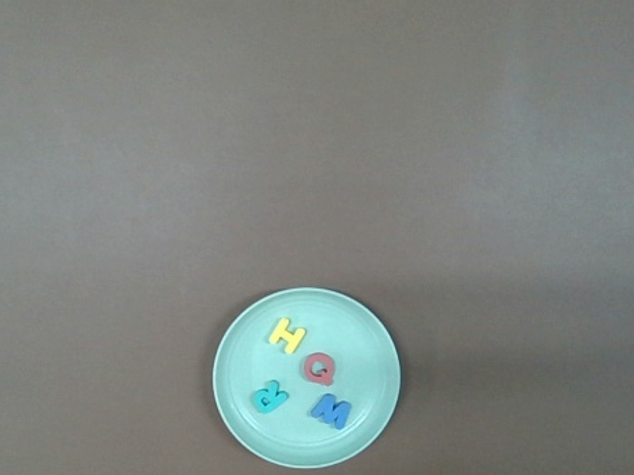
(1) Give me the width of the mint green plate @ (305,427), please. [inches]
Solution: About 7.8 inches, judging by the image.
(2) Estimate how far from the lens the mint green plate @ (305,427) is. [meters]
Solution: Approximately 0.600 meters.
